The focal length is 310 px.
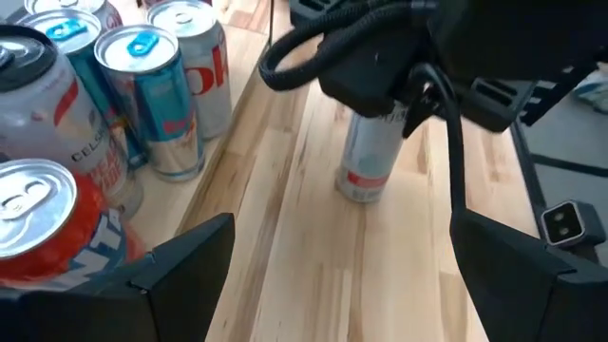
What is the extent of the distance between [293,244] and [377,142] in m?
0.137

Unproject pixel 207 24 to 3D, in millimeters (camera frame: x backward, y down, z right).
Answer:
(-246, -120, -79)

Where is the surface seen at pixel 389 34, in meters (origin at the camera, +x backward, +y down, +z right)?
(-0.167, -0.076, 0.046)

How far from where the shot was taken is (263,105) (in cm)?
43.2

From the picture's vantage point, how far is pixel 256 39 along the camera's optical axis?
438 mm

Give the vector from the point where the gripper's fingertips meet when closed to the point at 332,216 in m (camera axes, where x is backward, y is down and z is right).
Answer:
(-0.242, 0.029, 0.020)

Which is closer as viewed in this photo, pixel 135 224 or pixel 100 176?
pixel 100 176

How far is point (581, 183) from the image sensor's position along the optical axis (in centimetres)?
165.0

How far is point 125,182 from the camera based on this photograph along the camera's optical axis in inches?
9.92

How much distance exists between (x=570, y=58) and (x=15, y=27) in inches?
10.58

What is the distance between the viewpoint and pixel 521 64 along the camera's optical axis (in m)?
0.120

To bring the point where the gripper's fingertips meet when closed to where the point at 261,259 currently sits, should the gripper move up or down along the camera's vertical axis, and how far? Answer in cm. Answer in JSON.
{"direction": "down", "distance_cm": 6.9}

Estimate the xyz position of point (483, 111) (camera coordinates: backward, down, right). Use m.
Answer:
(-0.187, -0.038, 0.108)

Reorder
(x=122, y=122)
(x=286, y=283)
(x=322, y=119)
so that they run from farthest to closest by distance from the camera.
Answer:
1. (x=322, y=119)
2. (x=286, y=283)
3. (x=122, y=122)

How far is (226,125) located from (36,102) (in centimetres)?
18.9

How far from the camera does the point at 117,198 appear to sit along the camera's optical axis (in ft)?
0.809

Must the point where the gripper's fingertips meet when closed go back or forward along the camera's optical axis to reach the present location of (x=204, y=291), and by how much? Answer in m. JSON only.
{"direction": "back", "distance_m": 0.026}

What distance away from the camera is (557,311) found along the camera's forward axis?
0.063 m

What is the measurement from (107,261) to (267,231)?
0.170 metres

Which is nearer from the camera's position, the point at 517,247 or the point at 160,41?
the point at 517,247

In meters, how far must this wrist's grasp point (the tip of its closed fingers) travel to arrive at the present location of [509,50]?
0.094

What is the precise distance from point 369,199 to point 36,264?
0.293 meters

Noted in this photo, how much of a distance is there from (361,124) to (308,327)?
19.3 centimetres

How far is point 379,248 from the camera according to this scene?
0.337 m

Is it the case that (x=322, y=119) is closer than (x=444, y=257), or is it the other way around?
(x=444, y=257)

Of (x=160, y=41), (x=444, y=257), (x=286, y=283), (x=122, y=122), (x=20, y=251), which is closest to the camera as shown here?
(x=20, y=251)

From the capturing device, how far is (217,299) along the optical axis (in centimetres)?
9.2
